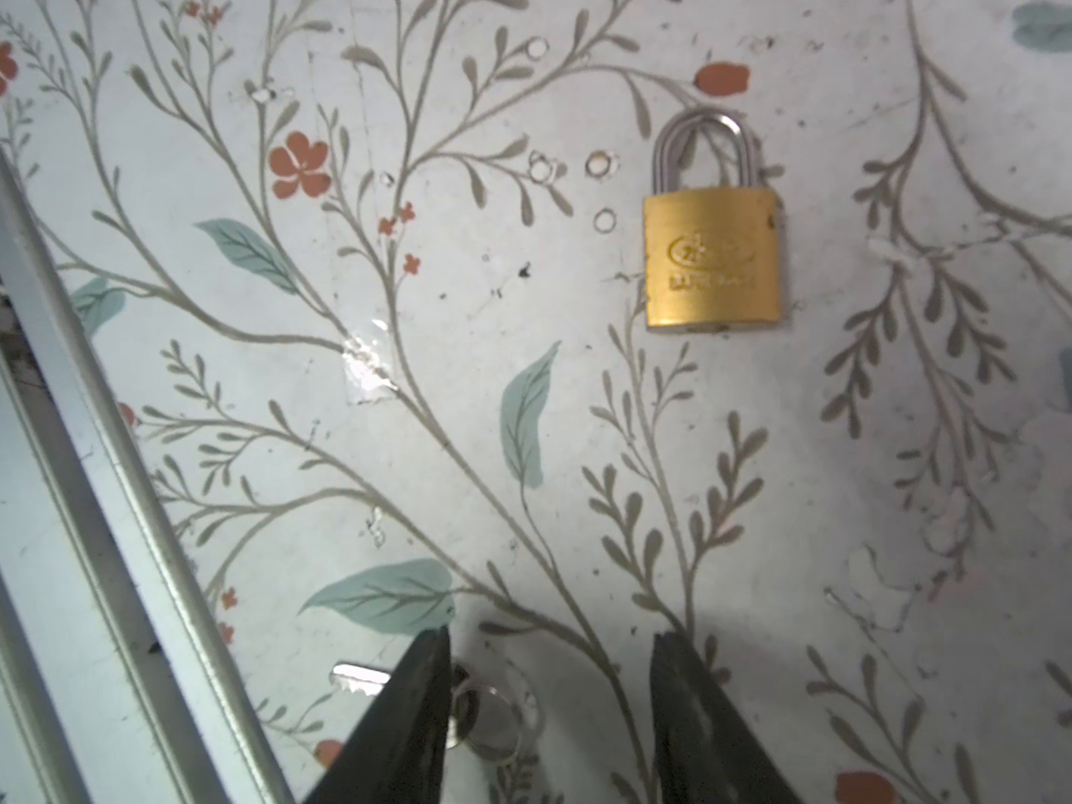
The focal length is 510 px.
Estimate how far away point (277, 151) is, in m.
0.120
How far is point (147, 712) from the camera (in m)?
0.112
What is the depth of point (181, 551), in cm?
11.5
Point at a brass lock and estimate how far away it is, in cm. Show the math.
Pixel: (710, 231)
Endpoints: (643, 218), (776, 214)
Apparent span = sqrt((776 - 643)**2 + (218 - 214)**2) = 133 px
True span ~ 2.4 cm
Depth = focal length * true span / apparent span = 510 * 2.4 / 133 = 9.2 cm
